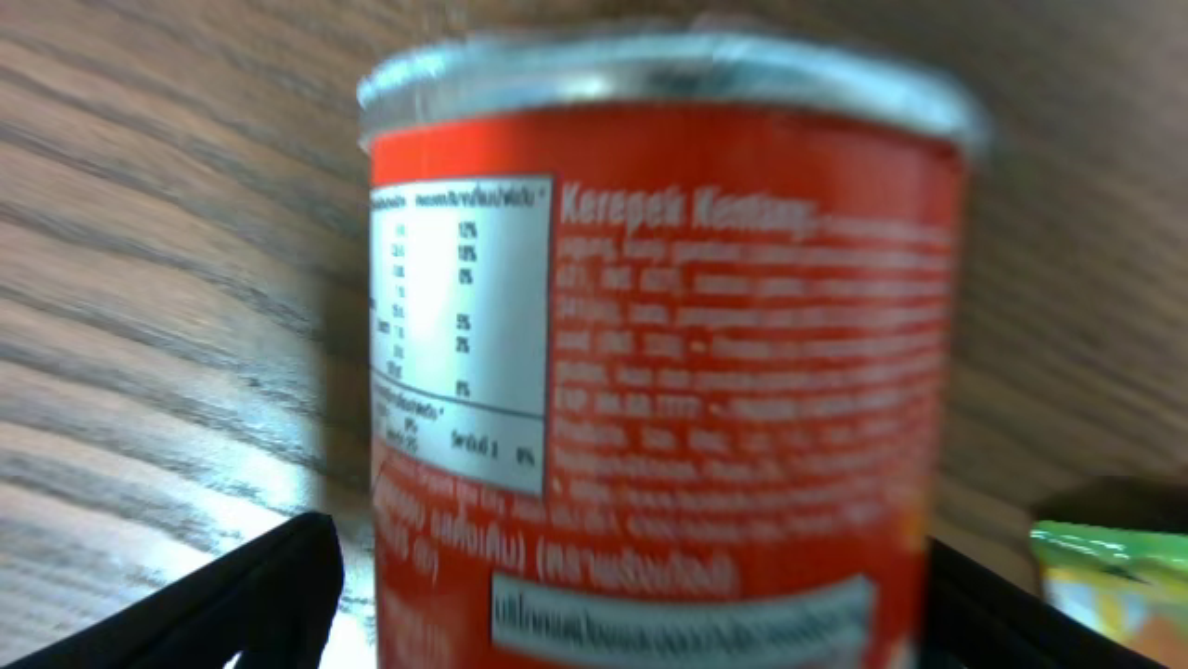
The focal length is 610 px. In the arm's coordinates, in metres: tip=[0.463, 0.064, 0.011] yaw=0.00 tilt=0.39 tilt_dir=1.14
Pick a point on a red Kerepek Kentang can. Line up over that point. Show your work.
Red Kerepek Kentang can: at (665, 197)
Spot straight below the gripper: (574, 499)
Offset right in the image ≈ -0.004 m
Offset up in the image ≈ 0.049 m
Image right, in the arm's axes = (cos(yaw), sin(yaw)) = (cos(0.00), sin(0.00)) = (1.000, 0.000)
Image up, in the arm's axes = (-sin(yaw), cos(yaw)) = (0.000, 1.000)
Move = offset right * image right + offset up * image up = -0.004 * (1.000, 0.000) + 0.049 * (0.000, 1.000) = (-0.004, 0.049) m
New position = tip + move = (0.463, 0.064) + (-0.004, 0.049) = (0.459, 0.113) m
Distance to move = sqrt((-0.004)^2 + 0.049^2) = 0.049 m
Already lined up (within 0.02 m)? 0.049 >= 0.02, so no
